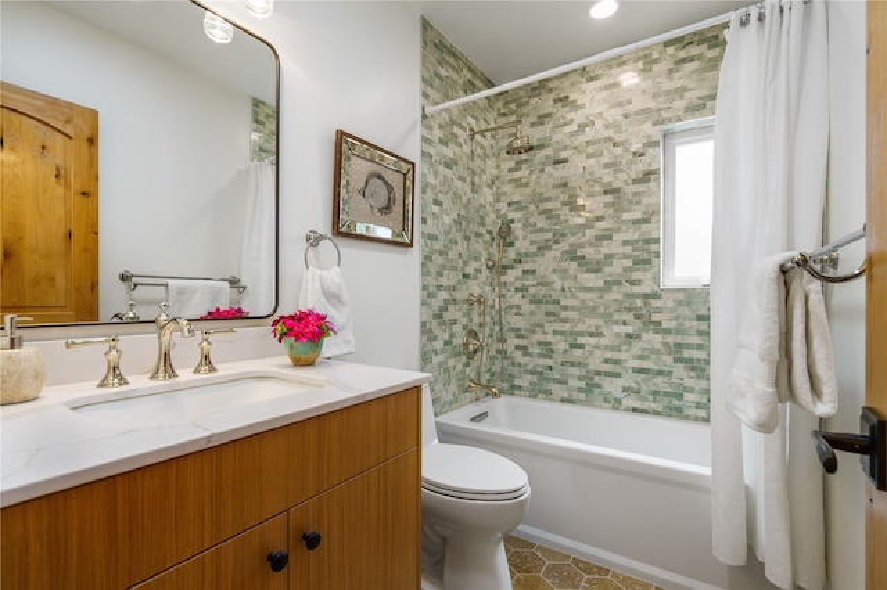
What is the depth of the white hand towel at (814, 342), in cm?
102.8
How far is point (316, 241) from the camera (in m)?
1.547
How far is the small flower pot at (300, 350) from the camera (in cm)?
123.4
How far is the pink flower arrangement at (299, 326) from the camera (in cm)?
123.6
